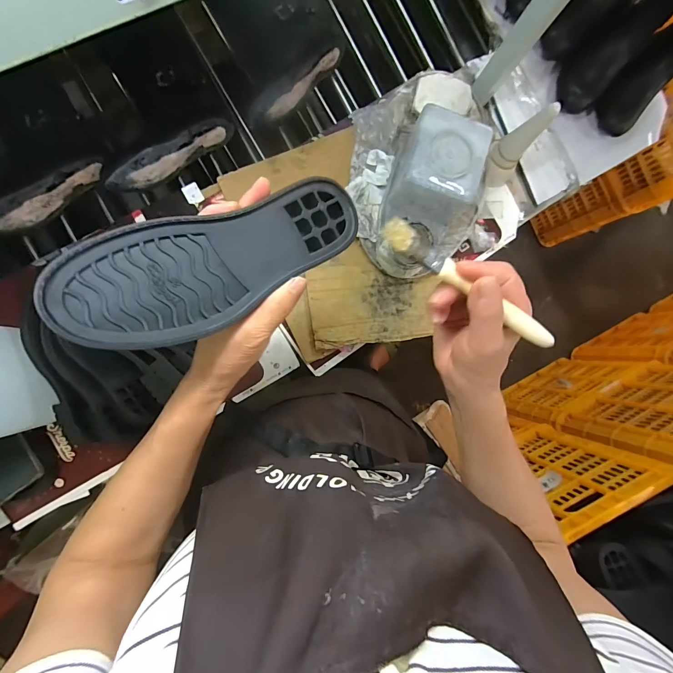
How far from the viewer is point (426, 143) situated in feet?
1.43

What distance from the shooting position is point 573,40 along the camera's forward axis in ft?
2.02

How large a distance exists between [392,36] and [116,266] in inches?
27.48

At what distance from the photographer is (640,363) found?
1.11m

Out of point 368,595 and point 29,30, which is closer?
point 368,595

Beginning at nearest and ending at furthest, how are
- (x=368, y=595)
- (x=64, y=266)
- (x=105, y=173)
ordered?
1. (x=368, y=595)
2. (x=64, y=266)
3. (x=105, y=173)

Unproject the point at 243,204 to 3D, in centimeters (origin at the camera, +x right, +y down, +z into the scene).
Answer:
(-6.8, -9.6, 25.2)

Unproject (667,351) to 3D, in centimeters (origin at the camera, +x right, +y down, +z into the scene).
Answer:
(105.2, 4.7, 108.9)

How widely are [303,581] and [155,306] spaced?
0.19 meters

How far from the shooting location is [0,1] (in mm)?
240

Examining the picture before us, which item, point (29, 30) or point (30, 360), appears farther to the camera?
point (30, 360)

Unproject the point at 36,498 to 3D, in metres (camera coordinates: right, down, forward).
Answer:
(-0.424, 0.229, 0.486)

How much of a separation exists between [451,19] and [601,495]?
100.3 cm

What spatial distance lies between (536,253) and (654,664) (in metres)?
1.54

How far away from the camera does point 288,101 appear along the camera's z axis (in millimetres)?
556

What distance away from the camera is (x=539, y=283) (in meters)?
1.49

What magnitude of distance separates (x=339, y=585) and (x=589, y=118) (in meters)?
0.84

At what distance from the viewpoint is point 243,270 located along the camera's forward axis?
254 mm

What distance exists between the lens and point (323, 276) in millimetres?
539

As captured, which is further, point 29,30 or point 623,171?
point 623,171

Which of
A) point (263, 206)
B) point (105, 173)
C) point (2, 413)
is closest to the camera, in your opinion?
point (263, 206)

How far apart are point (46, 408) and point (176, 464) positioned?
10.65 inches

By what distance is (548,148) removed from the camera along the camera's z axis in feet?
2.04
